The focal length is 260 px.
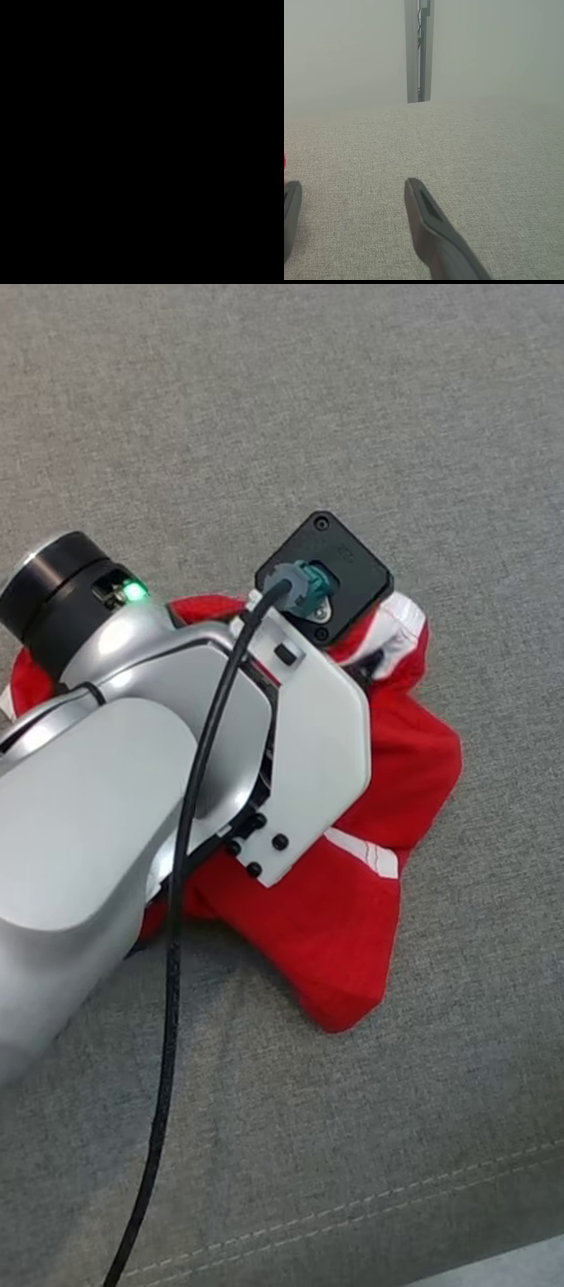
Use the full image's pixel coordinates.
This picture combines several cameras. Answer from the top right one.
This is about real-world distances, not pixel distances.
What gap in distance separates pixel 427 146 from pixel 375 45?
1.524 ft

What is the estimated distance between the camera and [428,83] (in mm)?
778

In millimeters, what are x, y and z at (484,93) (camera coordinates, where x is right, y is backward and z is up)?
(165, -828, 131)

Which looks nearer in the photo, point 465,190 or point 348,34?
point 465,190

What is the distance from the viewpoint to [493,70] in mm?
802

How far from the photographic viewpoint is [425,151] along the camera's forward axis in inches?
12.39

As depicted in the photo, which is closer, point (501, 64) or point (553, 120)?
point (553, 120)

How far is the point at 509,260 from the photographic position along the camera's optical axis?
0.198m

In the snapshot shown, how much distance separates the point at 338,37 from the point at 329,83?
0.121m

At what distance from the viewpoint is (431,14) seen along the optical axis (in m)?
0.695

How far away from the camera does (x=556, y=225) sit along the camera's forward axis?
231 mm

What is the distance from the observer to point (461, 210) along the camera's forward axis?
23.5 centimetres

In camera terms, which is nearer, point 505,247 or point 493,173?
point 505,247

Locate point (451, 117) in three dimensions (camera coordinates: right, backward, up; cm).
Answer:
(3.7, -40.8, 3.2)

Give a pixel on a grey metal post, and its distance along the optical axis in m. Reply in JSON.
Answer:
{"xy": [412, 36], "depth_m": 0.709}

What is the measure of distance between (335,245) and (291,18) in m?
0.627

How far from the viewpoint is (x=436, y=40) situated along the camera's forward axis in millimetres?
726

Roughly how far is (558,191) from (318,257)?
0.721ft
